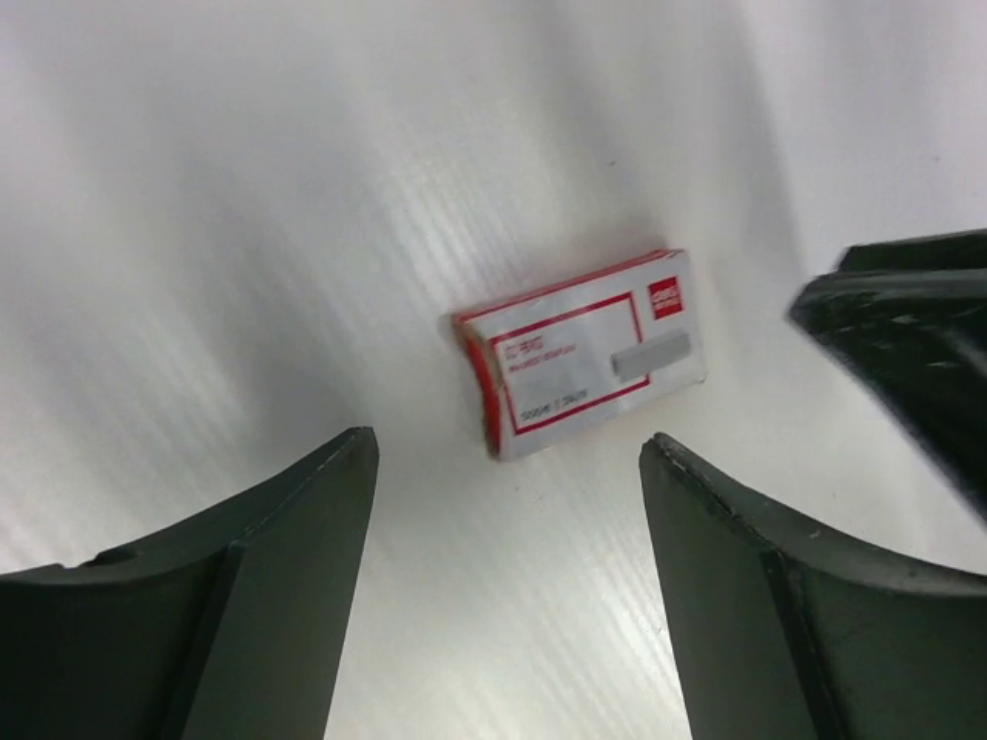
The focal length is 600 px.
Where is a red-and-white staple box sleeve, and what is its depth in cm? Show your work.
Pixel: (571, 353)
Endpoints: (566, 280), (609, 417)
Size in the image = √((609 - 566)² + (417 - 280)²) = 144 px
Physical size ≈ 4.0 cm
Distance = focal length · physical size / size in the image = 600 · 4.0 / 144 = 16.7 cm
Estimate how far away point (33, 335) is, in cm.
12.2
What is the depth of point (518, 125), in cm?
15.3
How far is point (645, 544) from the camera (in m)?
0.192
